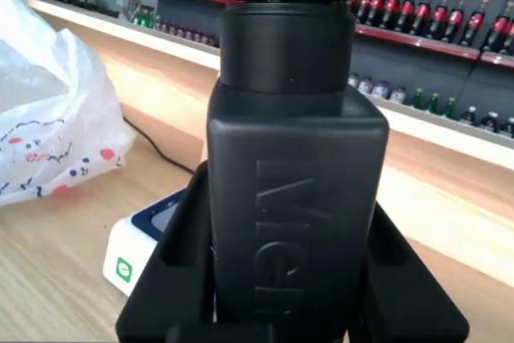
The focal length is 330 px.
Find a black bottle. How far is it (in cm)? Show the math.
Location: (298, 131)
Edge pixels: (208, 175), (379, 175)
Span in pixels = 379 - 208 = 171 px
Actual span ≈ 3.5 cm
Distance from the camera = focal length × actual span / span in pixels = 330 × 3.5 / 171 = 6.8 cm
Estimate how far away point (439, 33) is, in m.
1.629
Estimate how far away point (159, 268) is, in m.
0.078
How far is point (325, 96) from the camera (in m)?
0.070
